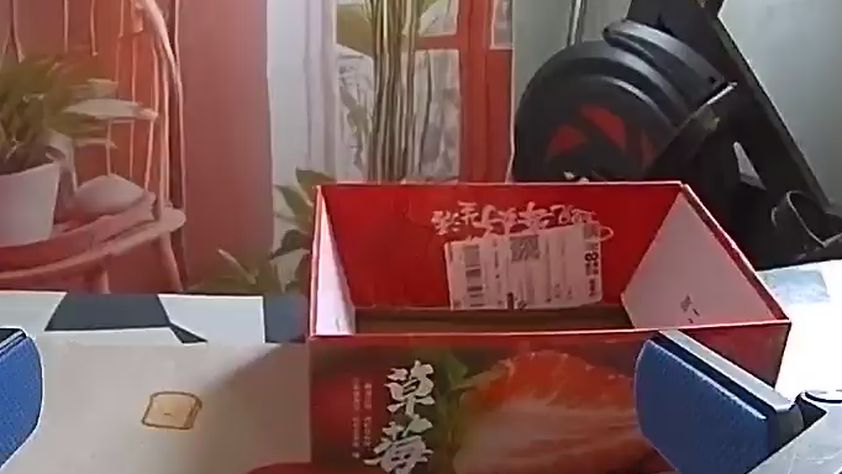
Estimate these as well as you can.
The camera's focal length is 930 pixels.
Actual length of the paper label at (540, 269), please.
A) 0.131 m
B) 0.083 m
A
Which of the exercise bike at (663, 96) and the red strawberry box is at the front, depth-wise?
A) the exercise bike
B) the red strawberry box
B
